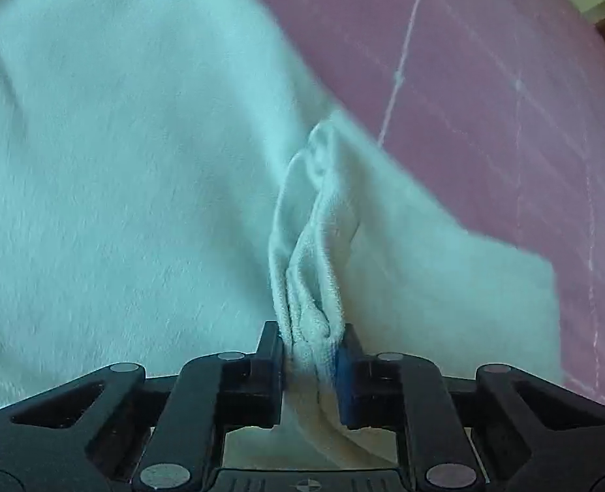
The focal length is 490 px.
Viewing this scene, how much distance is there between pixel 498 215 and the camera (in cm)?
33.9

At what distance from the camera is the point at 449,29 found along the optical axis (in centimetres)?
40.3

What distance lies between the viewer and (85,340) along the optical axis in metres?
0.144

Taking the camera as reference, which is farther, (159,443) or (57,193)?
(57,193)

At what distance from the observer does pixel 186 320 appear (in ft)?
0.542

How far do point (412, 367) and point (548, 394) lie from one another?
1.18 inches

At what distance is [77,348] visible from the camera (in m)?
0.142

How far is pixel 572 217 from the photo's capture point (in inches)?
17.10

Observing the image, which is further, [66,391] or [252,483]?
[66,391]

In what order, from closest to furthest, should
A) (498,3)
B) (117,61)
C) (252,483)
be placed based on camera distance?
(252,483) < (117,61) < (498,3)

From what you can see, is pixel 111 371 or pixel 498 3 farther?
pixel 498 3

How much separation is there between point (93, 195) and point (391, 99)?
0.209 m

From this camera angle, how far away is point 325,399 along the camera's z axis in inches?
5.76

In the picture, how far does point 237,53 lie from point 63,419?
0.602 feet

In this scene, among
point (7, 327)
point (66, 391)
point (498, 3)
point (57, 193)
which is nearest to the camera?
point (66, 391)

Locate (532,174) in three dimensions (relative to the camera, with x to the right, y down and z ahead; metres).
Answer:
(0.207, -0.063, 0.402)

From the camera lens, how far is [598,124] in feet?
2.111

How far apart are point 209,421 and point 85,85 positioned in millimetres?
147

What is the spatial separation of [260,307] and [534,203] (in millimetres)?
305

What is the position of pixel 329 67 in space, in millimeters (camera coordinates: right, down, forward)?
(16, -105, 276)

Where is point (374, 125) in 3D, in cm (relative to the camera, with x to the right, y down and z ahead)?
(4.3, -7.1, 28.1)

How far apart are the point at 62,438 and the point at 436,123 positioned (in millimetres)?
315

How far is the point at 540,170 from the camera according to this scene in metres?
0.420
